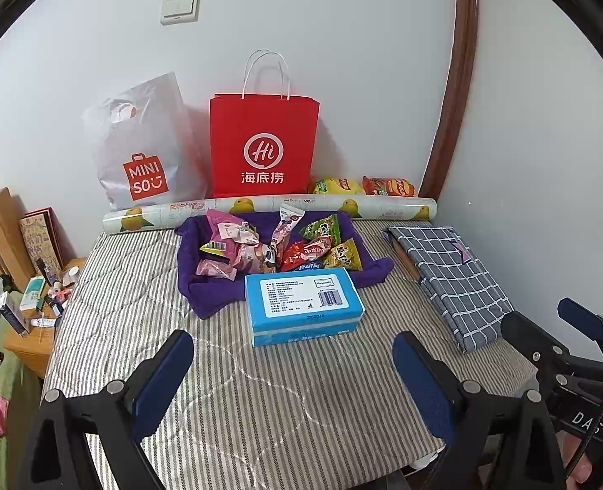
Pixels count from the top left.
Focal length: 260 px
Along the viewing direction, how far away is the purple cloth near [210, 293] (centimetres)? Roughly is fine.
Approximately 36 centimetres.
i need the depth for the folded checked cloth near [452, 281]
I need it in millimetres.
Approximately 462 millimetres.
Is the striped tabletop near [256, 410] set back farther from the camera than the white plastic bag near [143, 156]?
No.
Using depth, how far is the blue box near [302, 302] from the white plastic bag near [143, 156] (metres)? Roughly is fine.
Approximately 0.42 metres.
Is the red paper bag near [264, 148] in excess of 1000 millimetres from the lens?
No.
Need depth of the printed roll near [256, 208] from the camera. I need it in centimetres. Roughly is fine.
Approximately 54 centimetres.
